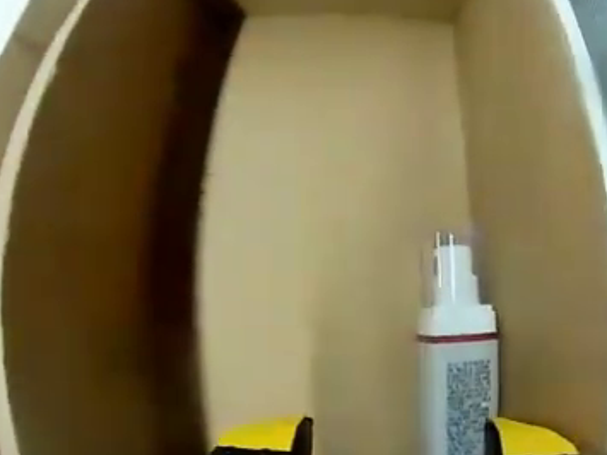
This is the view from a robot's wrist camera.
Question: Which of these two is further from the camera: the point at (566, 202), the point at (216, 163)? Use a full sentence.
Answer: Checking the point at (566, 202) against the point at (216, 163), the farther from the camera turns out to be the point at (216, 163).

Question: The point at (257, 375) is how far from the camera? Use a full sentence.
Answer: The camera is separated from the point at (257, 375) by 145 mm.

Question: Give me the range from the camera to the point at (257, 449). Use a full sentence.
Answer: The camera sees the point at (257, 449) at a depth of 83 mm.

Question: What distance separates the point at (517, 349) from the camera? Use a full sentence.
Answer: The point at (517, 349) has a depth from the camera of 102 mm.

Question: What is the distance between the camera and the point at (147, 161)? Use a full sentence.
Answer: The point at (147, 161) is at a depth of 145 mm.

